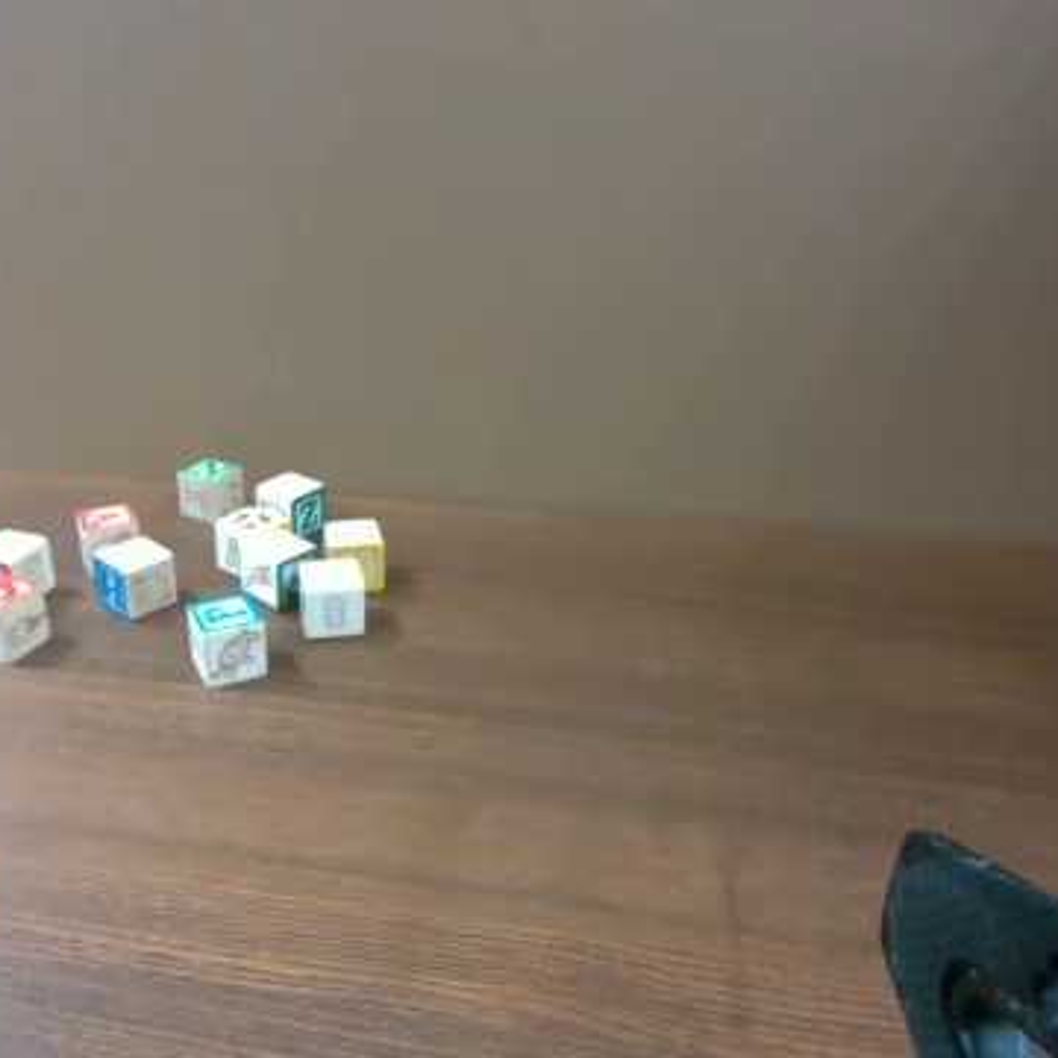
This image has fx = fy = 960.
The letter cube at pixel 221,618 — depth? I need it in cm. about 43.4 cm
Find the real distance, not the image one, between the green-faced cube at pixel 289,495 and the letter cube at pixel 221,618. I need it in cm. about 13.5 cm
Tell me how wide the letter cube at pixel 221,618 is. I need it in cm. about 3.1 cm
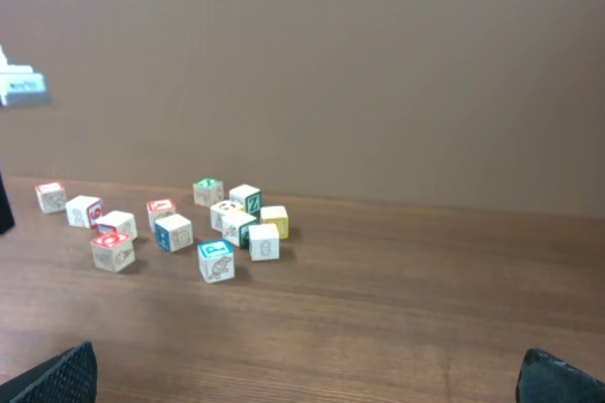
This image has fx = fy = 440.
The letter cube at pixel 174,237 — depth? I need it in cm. about 48.2 cm
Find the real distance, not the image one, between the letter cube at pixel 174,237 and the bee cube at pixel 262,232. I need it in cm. about 9.9 cm
